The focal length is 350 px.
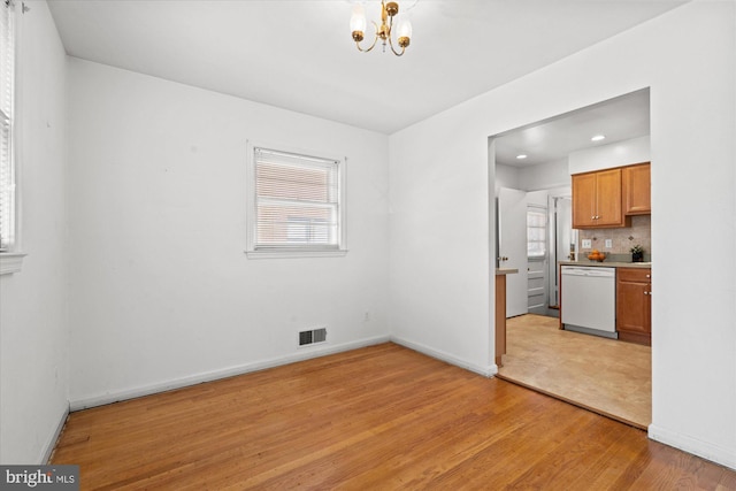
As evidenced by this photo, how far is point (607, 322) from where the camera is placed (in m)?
4.76

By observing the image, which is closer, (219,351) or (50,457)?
(50,457)

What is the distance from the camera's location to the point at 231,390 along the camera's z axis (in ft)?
10.2

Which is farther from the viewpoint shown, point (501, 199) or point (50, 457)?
point (501, 199)

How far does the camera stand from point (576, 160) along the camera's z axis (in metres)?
5.47

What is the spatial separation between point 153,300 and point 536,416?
10.8 feet

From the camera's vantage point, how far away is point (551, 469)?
1995mm

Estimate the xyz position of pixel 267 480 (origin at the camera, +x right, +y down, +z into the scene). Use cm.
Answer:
(-56, 130, 192)

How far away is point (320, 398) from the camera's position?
2947mm

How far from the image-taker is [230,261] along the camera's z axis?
136 inches

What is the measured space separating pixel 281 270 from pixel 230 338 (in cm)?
84

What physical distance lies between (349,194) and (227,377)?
242cm

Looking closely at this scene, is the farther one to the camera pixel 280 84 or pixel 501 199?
pixel 501 199

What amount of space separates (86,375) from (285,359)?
1.69 m

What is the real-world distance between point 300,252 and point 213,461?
2.21 metres

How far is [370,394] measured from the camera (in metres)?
3.01

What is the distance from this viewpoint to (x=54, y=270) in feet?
7.69

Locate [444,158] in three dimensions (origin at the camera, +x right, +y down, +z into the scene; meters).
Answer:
(0.86, -0.98, 3.90)

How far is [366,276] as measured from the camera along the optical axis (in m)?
4.48

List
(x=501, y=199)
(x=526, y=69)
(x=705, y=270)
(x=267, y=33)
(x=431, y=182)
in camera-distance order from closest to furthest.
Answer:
(x=705, y=270) < (x=267, y=33) < (x=526, y=69) < (x=431, y=182) < (x=501, y=199)

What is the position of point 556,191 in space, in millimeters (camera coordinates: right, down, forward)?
(3524, -1013, 6488)

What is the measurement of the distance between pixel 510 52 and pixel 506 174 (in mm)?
4052

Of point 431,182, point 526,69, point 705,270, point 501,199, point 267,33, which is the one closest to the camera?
point 705,270
